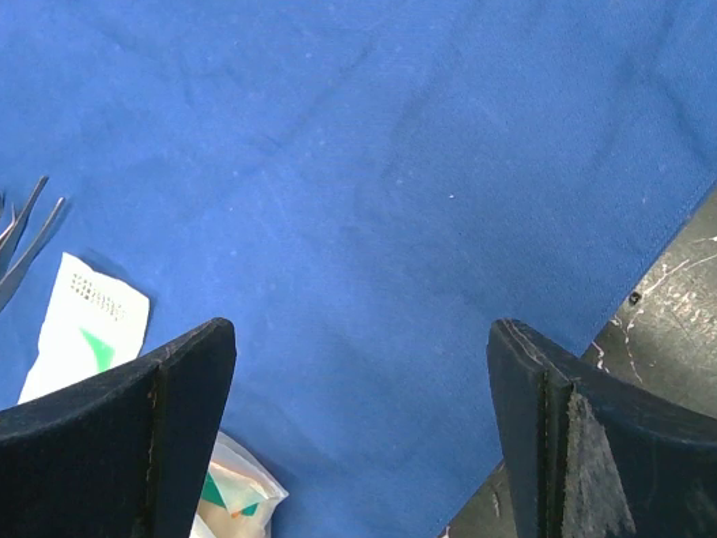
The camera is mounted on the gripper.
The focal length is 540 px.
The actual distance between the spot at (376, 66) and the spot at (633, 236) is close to 12.4 cm.
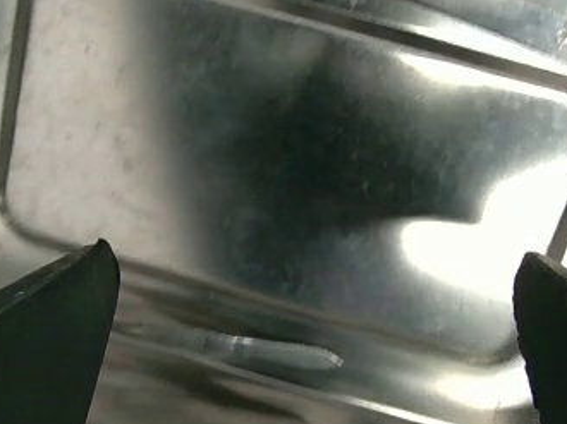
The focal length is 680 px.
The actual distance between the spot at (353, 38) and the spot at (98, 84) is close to 7.7 cm.
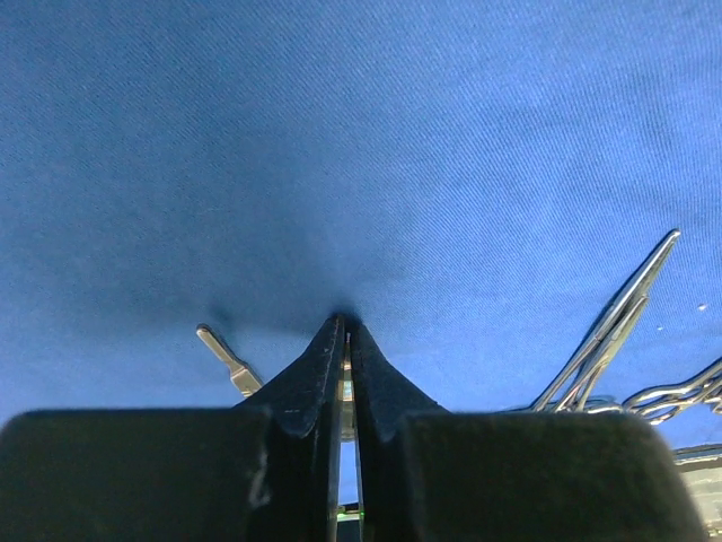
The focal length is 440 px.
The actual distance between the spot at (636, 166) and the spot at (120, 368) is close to 16.8 cm.
